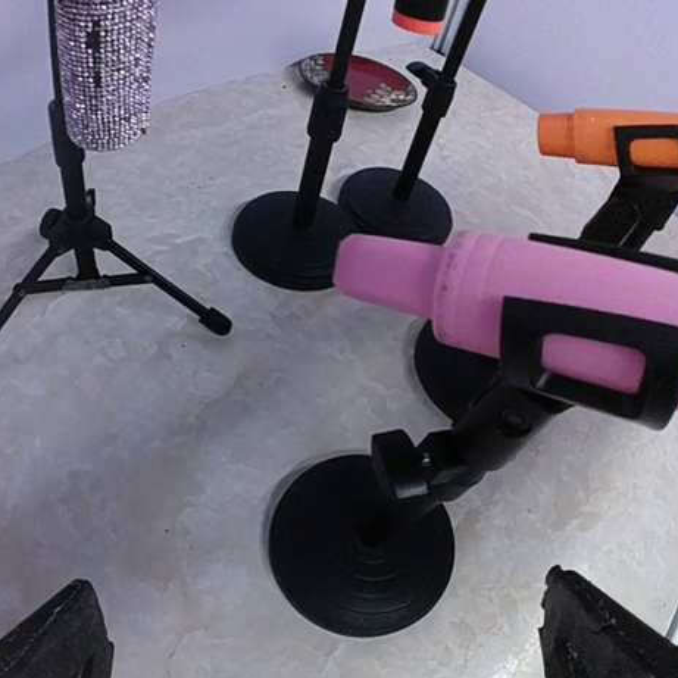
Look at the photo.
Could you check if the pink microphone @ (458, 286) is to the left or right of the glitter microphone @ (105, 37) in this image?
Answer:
right
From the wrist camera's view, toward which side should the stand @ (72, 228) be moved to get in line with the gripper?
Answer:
right
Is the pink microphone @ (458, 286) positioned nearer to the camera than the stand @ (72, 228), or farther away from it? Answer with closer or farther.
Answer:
closer
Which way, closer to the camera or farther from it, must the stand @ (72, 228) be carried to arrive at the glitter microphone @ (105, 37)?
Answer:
closer
